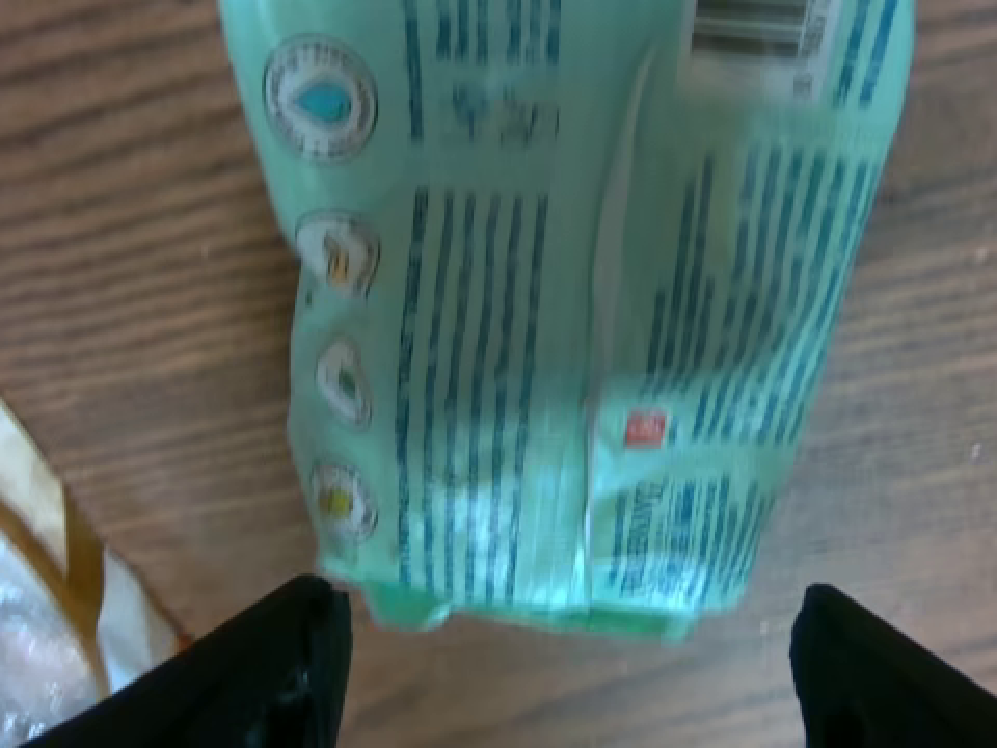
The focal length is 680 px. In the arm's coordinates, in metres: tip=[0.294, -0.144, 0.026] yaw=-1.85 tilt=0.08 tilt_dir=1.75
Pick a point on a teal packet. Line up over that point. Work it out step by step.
Teal packet: pixel (572, 173)
Spot straight below the gripper: (559, 585)
Offset right in the picture: about 0.000 m
Offset up in the picture: about 0.058 m
Picture right, in the arm's axes = (cos(yaw), sin(yaw)) = (cos(-1.85), sin(-1.85)) = (-0.276, -0.961)
Picture up, in the arm's axes = (-sin(yaw), cos(yaw)) = (0.961, -0.276)
Move = offset right * picture right + offset up * picture up = 0.000 * (-0.276, -0.961) + 0.058 * (0.961, -0.276) = (0.056, -0.016) m
Target = tip + move = (0.294, -0.144) + (0.056, -0.016) = (0.350, -0.160) m
Distance to move = sqrt(0.056^2 + (-0.016)^2) = 0.058 m
Lined up before moving (within 0.02 m)? 0.058 >= 0.02, so no
